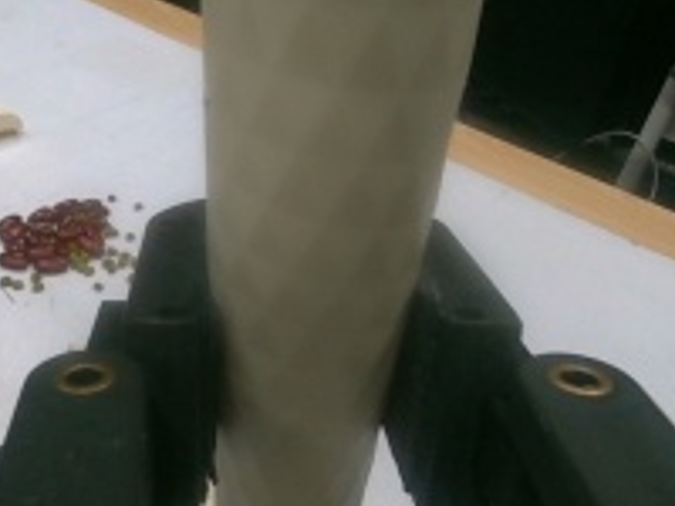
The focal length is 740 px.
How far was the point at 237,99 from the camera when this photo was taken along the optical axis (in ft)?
0.21

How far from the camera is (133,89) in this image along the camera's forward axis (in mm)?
512

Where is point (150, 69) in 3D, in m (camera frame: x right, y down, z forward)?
(-0.143, -0.140, 0.544)

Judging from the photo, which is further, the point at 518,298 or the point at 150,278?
the point at 518,298

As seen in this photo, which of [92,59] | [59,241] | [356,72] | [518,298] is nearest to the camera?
[356,72]

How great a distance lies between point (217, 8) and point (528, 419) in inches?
1.85

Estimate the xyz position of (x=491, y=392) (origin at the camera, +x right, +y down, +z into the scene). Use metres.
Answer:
(0.016, 0.015, 0.080)

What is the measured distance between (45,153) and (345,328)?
396 mm

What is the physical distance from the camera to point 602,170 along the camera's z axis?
1.82m

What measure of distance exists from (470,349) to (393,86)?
30 mm

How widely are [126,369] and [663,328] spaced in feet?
1.23

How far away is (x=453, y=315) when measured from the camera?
0.08 meters

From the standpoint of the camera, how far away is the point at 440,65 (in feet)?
0.21

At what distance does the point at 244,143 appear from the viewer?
0.219 ft

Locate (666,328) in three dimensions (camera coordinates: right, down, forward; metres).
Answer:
(0.164, 0.038, 0.398)

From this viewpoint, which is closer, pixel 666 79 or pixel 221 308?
pixel 221 308

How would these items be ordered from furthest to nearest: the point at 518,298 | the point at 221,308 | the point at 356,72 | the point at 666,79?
the point at 666,79, the point at 518,298, the point at 221,308, the point at 356,72

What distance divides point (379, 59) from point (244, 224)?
0.071 ft

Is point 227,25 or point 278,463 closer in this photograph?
point 227,25

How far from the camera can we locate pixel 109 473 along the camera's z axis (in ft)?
0.19

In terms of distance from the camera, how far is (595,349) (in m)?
0.38

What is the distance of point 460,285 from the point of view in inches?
3.37

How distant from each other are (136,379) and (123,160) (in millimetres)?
388
